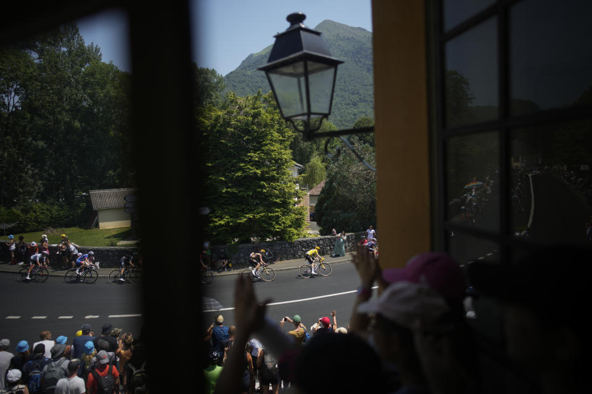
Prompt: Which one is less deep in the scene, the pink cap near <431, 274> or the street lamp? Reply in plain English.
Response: The nearer one is the pink cap.

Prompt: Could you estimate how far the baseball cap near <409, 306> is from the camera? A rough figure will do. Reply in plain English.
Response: The camera is 5 feet from the baseball cap near <409, 306>.

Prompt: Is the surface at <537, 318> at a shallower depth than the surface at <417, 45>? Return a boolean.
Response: true

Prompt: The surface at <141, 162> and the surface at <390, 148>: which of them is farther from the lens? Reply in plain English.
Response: The surface at <390, 148> lies farther out.

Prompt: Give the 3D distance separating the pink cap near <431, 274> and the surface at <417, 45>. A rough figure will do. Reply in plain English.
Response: Straight line: 3 feet.

